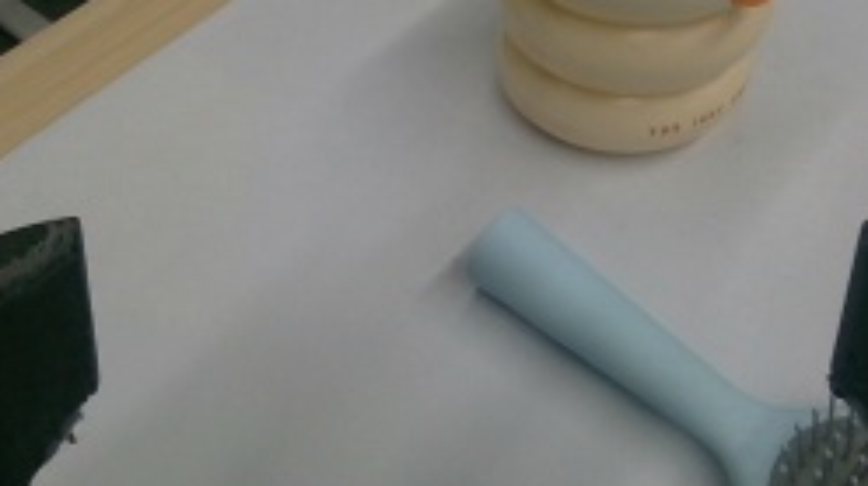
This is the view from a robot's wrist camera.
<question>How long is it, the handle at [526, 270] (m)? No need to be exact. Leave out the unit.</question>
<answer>0.10</answer>
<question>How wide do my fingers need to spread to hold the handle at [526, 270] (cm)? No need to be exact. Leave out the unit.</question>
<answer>2</answer>
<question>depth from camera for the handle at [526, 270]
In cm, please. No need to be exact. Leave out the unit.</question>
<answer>25</answer>
